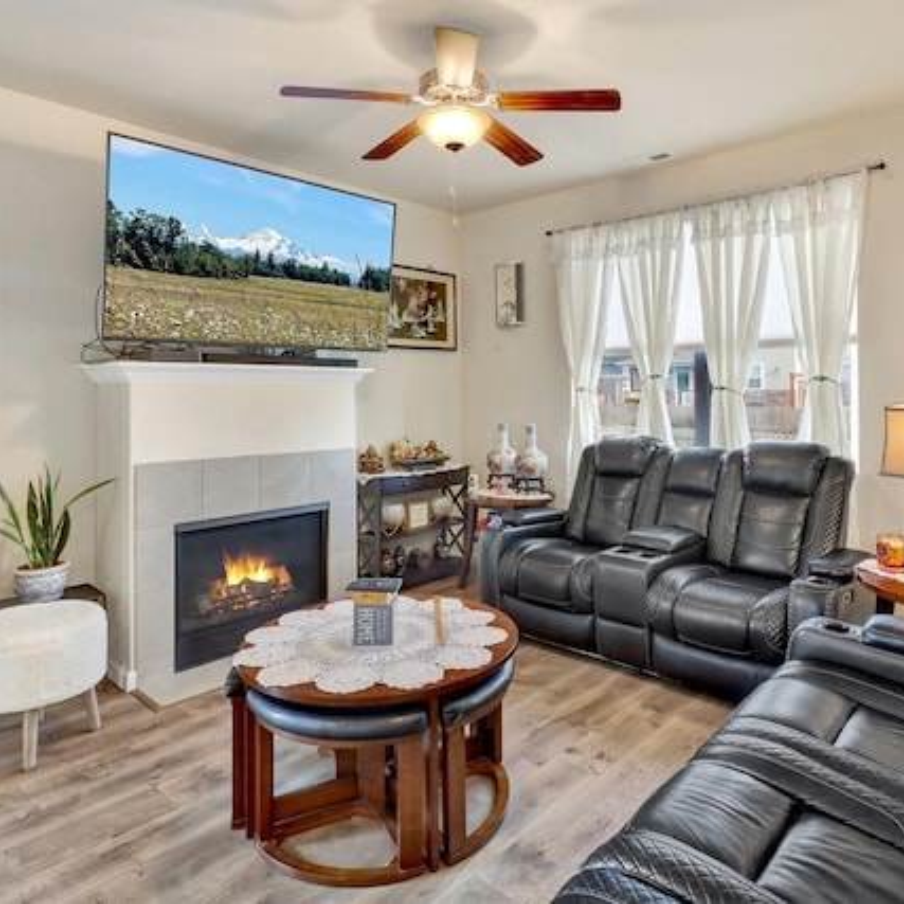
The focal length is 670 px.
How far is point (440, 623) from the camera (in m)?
2.29
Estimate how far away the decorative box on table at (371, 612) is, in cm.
213.1
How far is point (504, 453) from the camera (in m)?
4.63
